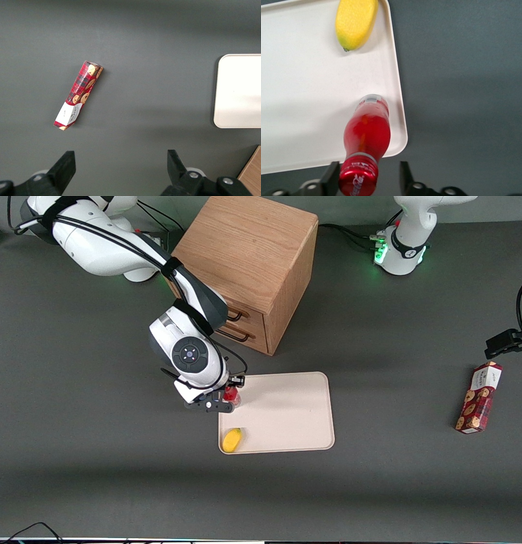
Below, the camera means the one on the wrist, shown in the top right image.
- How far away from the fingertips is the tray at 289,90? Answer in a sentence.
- The tray at 289,90 is located 213 mm from the end effector's fingertips.
